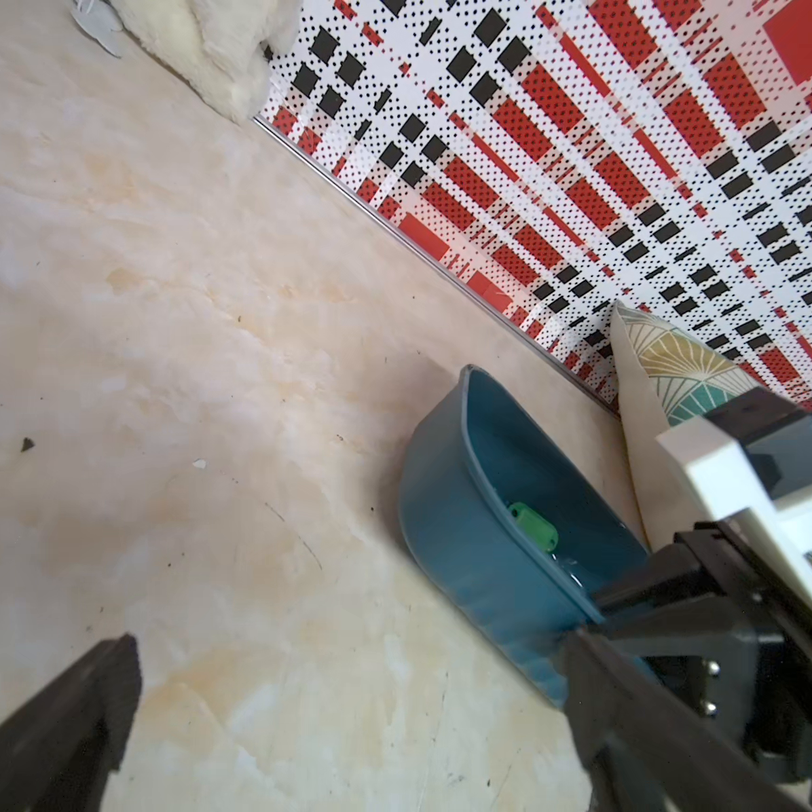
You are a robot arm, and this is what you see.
If we only count the gripper's forward direction, how far is the storage box at 433,501 from the fingertips, in m? Answer: 0.136 m or so.
Should the end effector go left or right so it's aligned with the storage box at 433,501? Answer: Right, judging by the image.
